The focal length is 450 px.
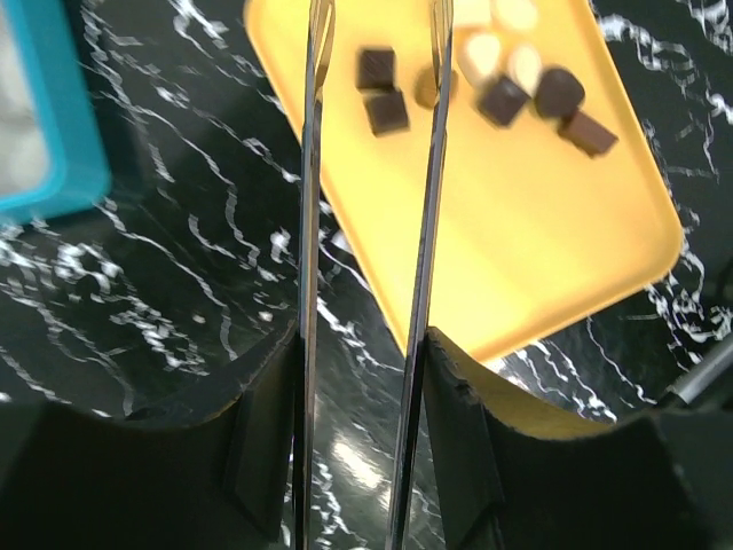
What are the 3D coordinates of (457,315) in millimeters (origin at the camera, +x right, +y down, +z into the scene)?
(66, 27, 328)

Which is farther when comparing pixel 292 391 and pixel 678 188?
pixel 678 188

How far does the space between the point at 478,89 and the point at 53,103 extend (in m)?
0.275

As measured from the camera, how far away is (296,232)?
32.3 cm

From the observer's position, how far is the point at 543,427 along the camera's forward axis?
67 mm

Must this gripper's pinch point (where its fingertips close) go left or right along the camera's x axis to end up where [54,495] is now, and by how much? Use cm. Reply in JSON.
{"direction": "left", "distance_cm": 2.4}

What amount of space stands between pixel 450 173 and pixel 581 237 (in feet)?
0.354

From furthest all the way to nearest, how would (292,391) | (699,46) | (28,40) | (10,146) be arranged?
1. (699,46)
2. (10,146)
3. (28,40)
4. (292,391)

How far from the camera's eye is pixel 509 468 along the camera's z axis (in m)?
0.062

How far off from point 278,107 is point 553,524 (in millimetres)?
316

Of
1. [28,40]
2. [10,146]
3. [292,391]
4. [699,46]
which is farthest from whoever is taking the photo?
[699,46]

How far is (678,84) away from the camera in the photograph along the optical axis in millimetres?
324

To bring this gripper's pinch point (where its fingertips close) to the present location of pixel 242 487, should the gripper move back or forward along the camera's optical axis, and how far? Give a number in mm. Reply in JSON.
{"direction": "back", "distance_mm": 70}

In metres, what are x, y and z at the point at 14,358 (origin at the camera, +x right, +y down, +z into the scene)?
(-0.260, 0.058, 0.324)

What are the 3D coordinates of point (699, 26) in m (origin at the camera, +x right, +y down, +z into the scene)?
(0.241, -0.183, 0.322)

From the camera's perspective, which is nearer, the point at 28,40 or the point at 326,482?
the point at 28,40

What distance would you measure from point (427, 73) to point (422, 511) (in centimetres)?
32.3

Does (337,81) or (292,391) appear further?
(337,81)

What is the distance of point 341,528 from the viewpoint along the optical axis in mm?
341

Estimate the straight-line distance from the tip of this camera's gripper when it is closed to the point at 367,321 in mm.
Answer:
181

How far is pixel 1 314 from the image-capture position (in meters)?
0.322

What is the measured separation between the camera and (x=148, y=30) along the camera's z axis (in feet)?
1.021

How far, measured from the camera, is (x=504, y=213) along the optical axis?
0.324m

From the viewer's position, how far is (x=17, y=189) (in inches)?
11.96

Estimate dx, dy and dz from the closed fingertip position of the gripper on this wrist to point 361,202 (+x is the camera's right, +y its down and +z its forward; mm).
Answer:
(-3, -74, 171)

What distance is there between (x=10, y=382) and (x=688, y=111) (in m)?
0.538

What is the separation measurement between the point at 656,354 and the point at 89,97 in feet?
1.505
